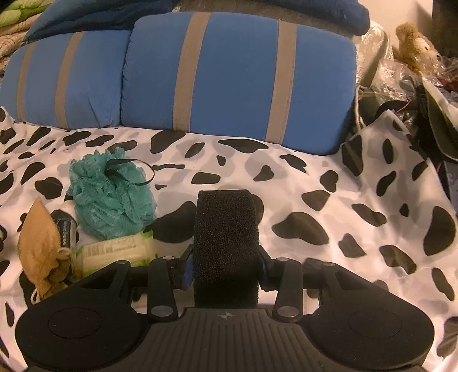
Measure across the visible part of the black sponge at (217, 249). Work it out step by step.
Real span ≈ 3.6 cm
Endpoints: (193, 249), (258, 249)
Apparent span = 258 − 193 = 65 px
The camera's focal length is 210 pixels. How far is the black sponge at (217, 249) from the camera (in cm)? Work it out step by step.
Distance = focal length × real span / apparent span = 210 × 3.6 / 65 = 11.6 cm
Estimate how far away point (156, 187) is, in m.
0.347
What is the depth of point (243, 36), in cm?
38.1
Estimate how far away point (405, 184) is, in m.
0.302
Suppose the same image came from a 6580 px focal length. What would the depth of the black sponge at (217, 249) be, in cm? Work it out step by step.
Distance = focal length × real span / apparent span = 6580 × 3.6 / 65 = 364.4 cm
